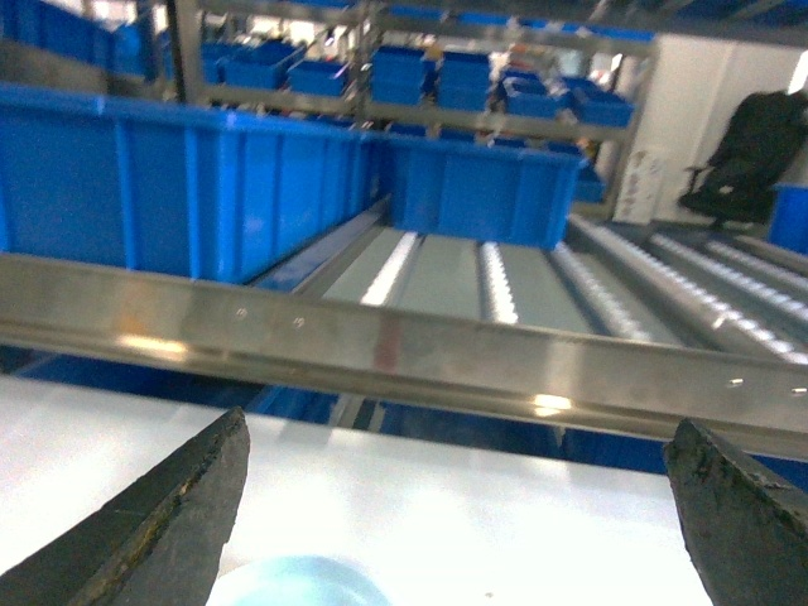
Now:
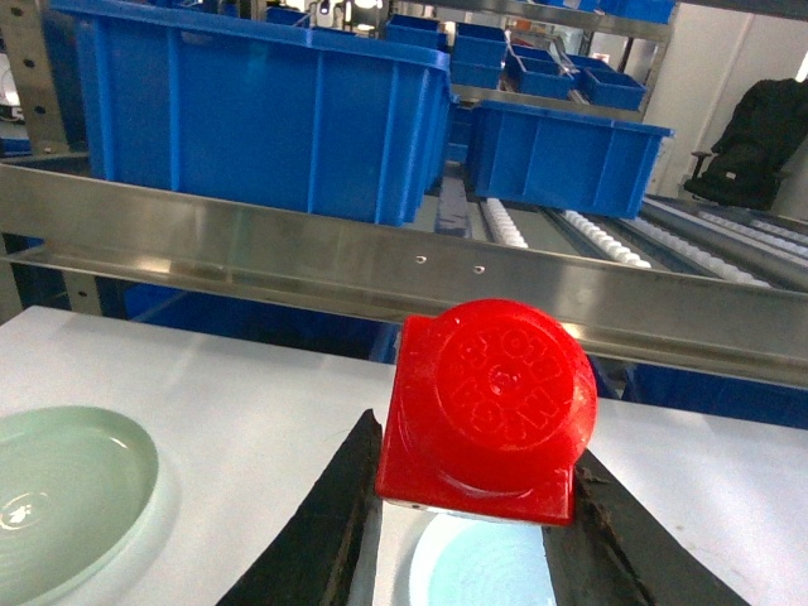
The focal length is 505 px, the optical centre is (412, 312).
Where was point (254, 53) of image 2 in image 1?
[57, 119]
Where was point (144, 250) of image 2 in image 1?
out of view
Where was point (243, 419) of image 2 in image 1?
[66, 473]
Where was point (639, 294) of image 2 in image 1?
[465, 345]
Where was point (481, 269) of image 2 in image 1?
[301, 322]
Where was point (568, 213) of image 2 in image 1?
[483, 246]
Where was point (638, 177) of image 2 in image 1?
[553, 208]
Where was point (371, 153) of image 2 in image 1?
[180, 211]
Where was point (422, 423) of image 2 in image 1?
moved
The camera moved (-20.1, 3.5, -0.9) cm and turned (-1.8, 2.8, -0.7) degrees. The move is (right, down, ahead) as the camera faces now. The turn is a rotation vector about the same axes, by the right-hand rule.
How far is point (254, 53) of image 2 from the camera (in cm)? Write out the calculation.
Same point in image 1: (57, 119)
Lens distortion: small
Corrected for the turn = (57, 119) rotated by (1.8, -2.8, 0.7) degrees = (16, 88)
Shift in x = 16 - 254 = -238 px
Pixels from centre = 16 - 412 = -396 px
Depth = (focal length × move right - pixels from centre × move ahead) / shift = (505 × (-20.1) - (-396) × (-0.9)) / (-238) = (-10150.5 - 356.4) / (-238) = -10506.9 / (-238) = 44.1 cm
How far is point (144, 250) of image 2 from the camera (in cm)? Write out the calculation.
Same point in image 1: out of view, so can't triangulate
Depth by eye ≈ 50.7 cm
